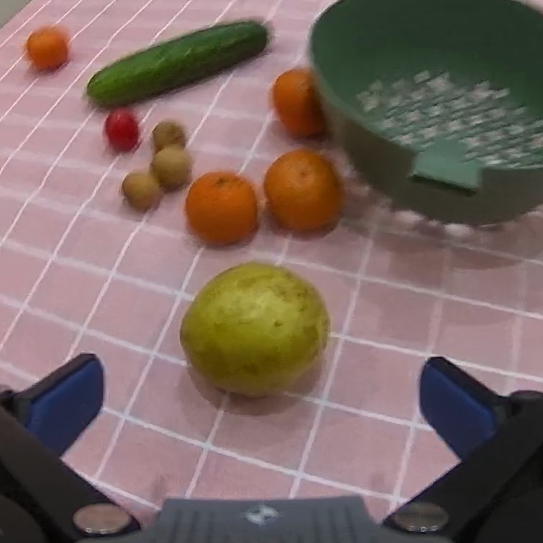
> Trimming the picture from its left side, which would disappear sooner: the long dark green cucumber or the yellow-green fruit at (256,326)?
the long dark green cucumber
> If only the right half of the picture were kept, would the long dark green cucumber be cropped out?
yes
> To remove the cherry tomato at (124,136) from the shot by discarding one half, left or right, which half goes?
left
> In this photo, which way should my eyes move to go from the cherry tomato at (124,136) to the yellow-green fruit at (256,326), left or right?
right
